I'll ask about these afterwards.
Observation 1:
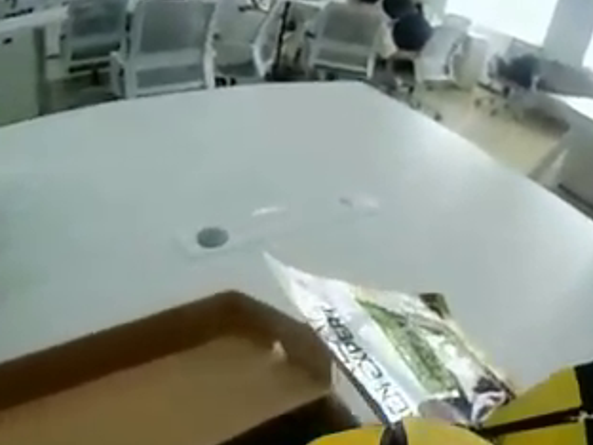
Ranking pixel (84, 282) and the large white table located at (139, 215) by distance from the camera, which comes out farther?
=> That would be the large white table located at (139, 215).
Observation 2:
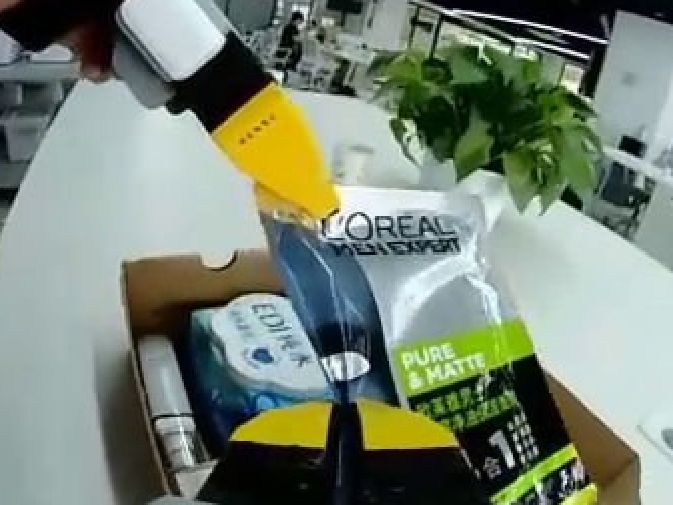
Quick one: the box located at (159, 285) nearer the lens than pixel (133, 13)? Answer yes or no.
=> No
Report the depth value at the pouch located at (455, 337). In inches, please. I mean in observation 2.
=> Its depth is about 5.7 inches.
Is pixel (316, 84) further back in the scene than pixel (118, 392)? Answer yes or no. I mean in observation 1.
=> Yes
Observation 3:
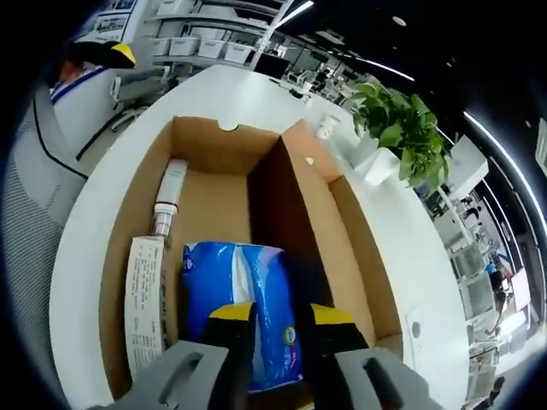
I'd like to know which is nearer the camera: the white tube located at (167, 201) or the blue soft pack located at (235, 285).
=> The blue soft pack is nearer.
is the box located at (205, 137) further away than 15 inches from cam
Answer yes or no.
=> No
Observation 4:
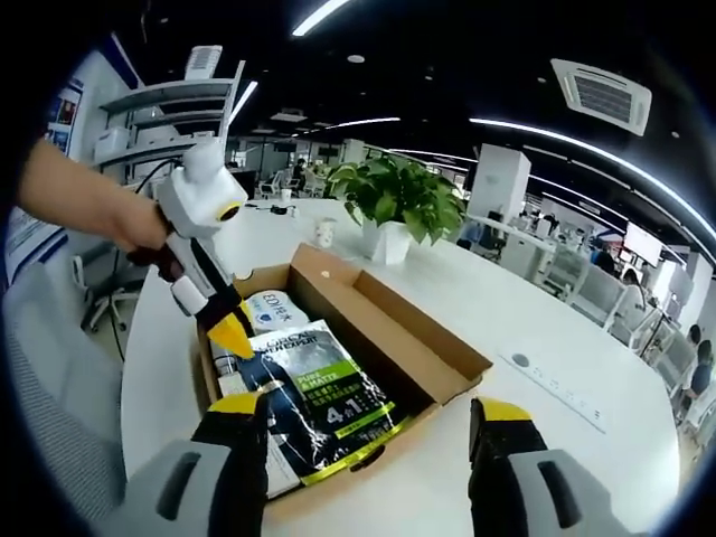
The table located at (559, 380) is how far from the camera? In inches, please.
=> Depth: 12.5 inches.
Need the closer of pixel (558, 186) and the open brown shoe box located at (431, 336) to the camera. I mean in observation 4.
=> Closer: the open brown shoe box located at (431, 336)
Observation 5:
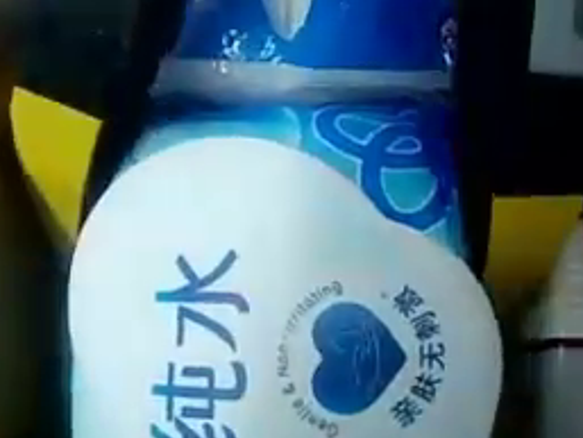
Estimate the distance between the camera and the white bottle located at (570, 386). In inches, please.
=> 3.8 inches or so.
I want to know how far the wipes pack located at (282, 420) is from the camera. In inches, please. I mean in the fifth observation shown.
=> About 2.6 inches.
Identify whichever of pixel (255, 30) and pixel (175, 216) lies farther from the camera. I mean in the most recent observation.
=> Pixel (255, 30) is more distant.
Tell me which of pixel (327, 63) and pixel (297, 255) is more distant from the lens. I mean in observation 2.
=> Pixel (327, 63), by depth.
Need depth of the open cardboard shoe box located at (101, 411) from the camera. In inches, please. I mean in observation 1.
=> Its depth is about 10.3 inches.
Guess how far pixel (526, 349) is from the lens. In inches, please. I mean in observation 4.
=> About 15.7 inches from the camera.
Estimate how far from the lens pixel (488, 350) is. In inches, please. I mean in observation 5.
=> That's 2.8 inches.
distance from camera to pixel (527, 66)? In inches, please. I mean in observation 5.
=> Its depth is about 2.8 inches.
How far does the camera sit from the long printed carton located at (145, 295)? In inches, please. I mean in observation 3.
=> It's 3.4 inches away.
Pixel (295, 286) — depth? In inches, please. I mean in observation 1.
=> The depth is 6.2 inches.
